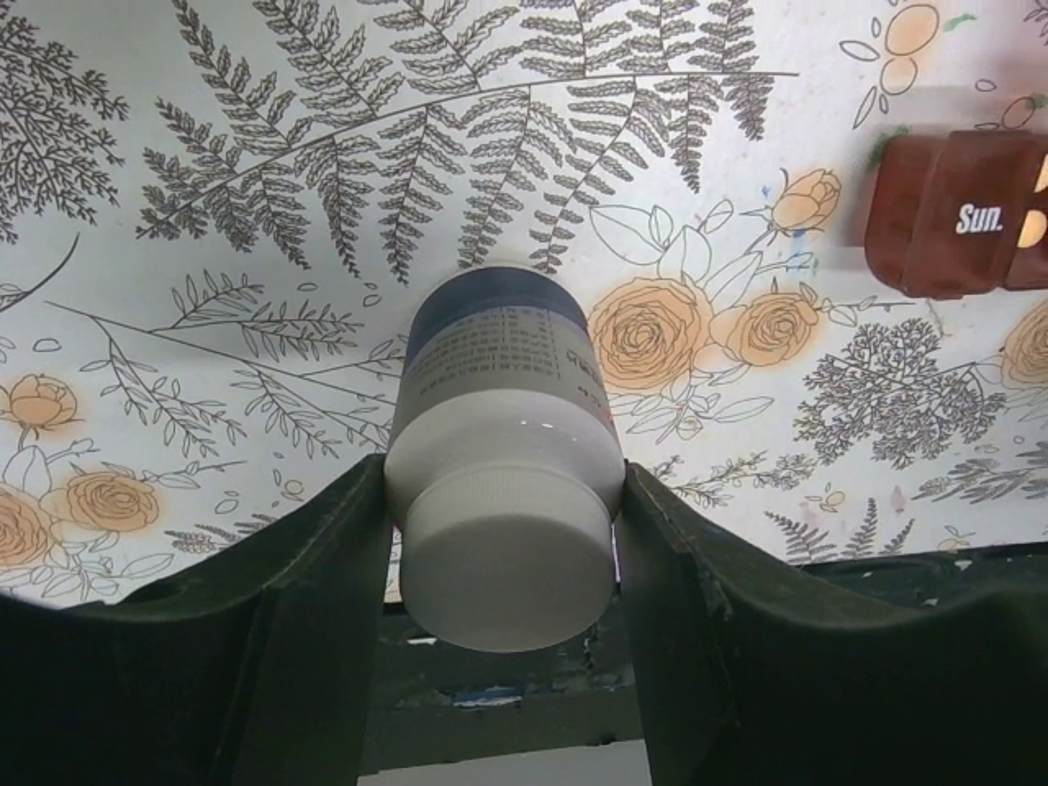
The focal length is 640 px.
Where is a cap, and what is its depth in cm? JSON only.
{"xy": [508, 564], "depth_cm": 11.7}
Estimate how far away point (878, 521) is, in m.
0.259
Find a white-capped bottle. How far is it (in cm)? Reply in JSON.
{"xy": [503, 462], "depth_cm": 11.7}
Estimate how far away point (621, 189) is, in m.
0.165
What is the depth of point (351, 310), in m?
0.175
